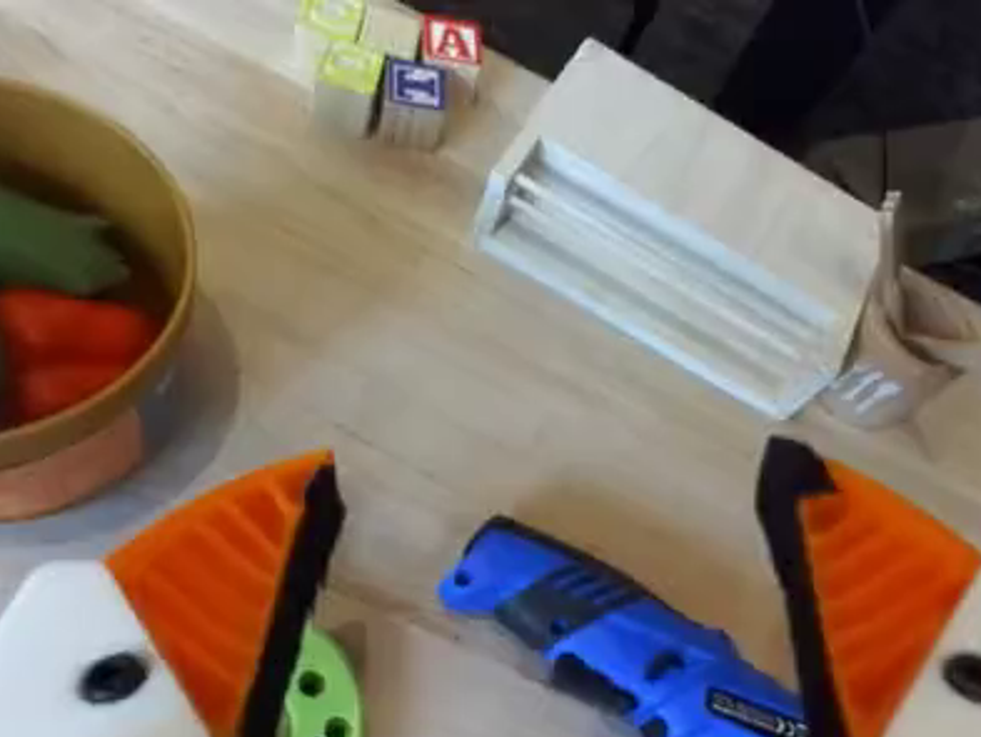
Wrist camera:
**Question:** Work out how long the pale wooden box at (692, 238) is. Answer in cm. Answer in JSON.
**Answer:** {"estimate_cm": 18.3}

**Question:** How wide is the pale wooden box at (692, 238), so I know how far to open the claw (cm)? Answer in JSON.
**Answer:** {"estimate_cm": 11.8}

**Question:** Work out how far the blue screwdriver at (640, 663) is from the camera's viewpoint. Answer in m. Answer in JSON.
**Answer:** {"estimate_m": 0.342}

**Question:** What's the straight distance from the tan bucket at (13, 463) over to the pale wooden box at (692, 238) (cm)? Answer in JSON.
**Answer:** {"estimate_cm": 30.0}

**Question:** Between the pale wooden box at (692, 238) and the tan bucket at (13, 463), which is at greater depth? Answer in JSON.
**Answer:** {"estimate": "pale wooden box"}

